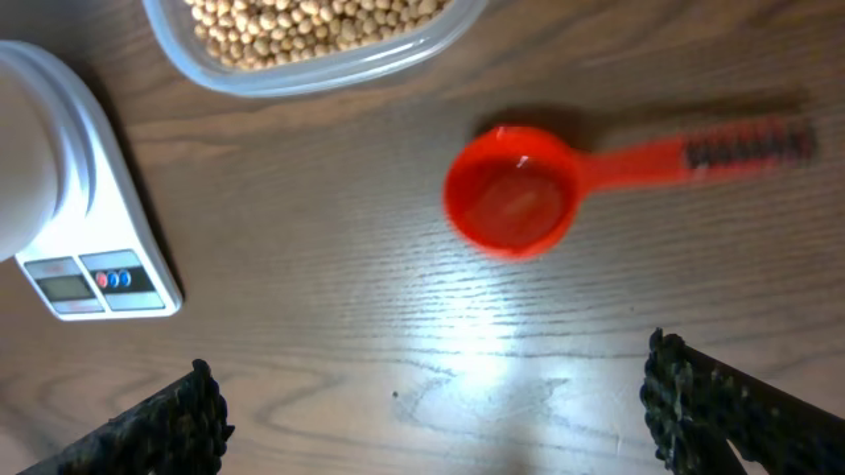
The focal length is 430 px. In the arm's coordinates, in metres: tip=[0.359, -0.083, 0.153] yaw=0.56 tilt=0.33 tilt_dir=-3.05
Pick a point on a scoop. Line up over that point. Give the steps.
Scoop: pixel (520, 180)
Spot straight below the gripper: (500, 229)
Gap right in the picture: about 0.008 m
Gap up in the picture: about 0.026 m
Picture right, in the arm's axes = (cos(yaw), sin(yaw)) = (cos(0.56), sin(0.56)) = (0.847, 0.531)
Picture up, in the arm's axes = (-sin(yaw), cos(yaw)) = (-0.531, 0.847)
Move = gap right * picture right + gap up * picture up = 0.008 * (0.847, 0.531) + 0.026 * (-0.531, 0.847) = (-0.007, 0.026) m
Goal = tip + move = (0.359, -0.083) + (-0.007, 0.026) = (0.352, -0.057) m
Length of the move = sqrt((-0.007)^2 + 0.026^2) = 0.027 m
Lined up to begin with (within 0.02 m)? 0.027 >= 0.02, so no
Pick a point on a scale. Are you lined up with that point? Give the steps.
Scale: pixel (93, 264)
Spot straight below the gripper: (500, 229)
Gap right in the picture: about -0.322 m
Gap up in the picture: about -0.059 m
Picture right, in the arm's axes = (cos(yaw), sin(yaw)) = (cos(0.56), sin(0.56)) = (0.847, 0.531)
Picture up, in the arm's axes = (-sin(yaw), cos(yaw)) = (-0.531, 0.847)
Move = gap right * picture right + gap up * picture up = -0.322 * (0.847, 0.531) + (-0.059) * (-0.531, 0.847) = (-0.241, -0.221) m
Goal = tip + move = (0.359, -0.083) + (-0.241, -0.221) = (0.118, -0.304) m
Length of the move = sqrt((-0.241)^2 + (-0.221)^2) = 0.327 m
Lined up (within 0.02 m)? 0.327 >= 0.02, so no
